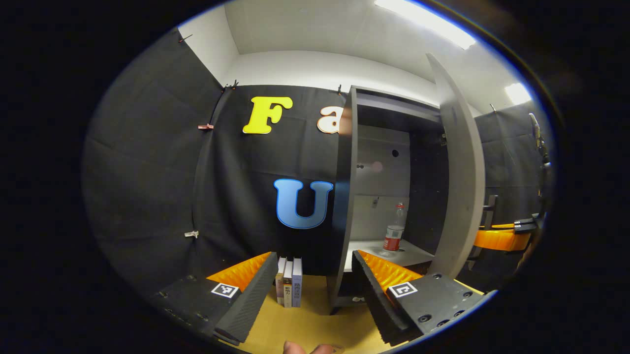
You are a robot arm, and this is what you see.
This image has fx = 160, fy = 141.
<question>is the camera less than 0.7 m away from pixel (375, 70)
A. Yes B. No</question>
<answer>B</answer>
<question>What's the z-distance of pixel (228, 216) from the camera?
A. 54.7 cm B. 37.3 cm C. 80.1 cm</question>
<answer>C</answer>
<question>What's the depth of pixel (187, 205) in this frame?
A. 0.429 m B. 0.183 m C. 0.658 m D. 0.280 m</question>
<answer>C</answer>
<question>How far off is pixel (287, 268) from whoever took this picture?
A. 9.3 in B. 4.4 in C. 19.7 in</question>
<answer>C</answer>
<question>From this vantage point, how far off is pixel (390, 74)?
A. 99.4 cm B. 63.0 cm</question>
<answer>A</answer>
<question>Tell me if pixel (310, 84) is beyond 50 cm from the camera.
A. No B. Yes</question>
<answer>B</answer>
